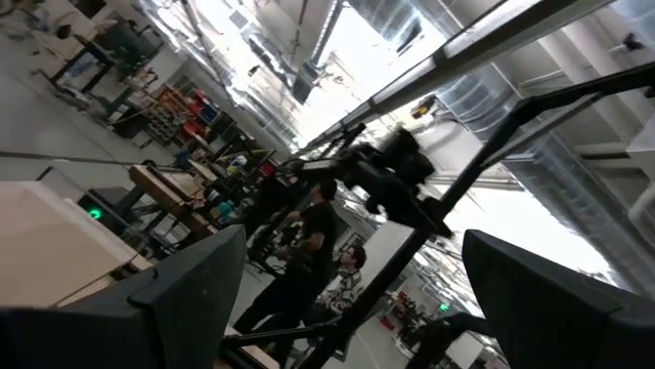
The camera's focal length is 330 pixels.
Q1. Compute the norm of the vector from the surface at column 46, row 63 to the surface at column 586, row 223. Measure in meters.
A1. 6.2

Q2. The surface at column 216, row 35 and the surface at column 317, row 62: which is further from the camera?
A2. surface at column 216, row 35

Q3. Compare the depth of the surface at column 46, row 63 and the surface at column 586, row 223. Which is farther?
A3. surface at column 46, row 63

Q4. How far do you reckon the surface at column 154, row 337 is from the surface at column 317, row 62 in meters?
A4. 4.1

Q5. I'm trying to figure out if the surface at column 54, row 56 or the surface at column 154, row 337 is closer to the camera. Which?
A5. surface at column 154, row 337

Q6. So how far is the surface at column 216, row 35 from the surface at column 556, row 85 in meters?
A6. 4.3

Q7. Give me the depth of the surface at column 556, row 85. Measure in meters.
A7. 2.1

